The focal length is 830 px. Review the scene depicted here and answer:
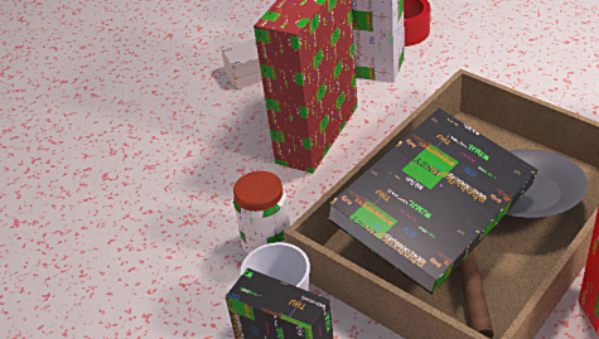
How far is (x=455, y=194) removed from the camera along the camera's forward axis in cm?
100.3

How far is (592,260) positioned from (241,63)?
648 mm

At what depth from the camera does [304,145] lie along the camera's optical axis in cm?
115.4

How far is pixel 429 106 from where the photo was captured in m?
1.16

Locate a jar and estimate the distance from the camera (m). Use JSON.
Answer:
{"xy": [260, 209], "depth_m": 1.014}

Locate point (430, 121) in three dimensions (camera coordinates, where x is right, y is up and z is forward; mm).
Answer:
(174, 63, 1084)

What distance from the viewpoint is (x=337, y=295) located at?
1.01 m

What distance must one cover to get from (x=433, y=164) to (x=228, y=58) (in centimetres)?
44.4

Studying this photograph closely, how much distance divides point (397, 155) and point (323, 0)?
227 millimetres

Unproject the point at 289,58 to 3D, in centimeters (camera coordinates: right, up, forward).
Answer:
(-1.2, 14.2, 105.8)

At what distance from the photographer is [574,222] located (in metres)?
1.07

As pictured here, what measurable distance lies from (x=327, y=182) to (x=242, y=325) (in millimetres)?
387

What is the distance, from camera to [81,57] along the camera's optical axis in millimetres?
1457

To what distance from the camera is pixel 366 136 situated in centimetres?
123.6

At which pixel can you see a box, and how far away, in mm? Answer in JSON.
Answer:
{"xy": [242, 63], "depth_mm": 1322}

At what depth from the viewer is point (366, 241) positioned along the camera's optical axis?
0.98m
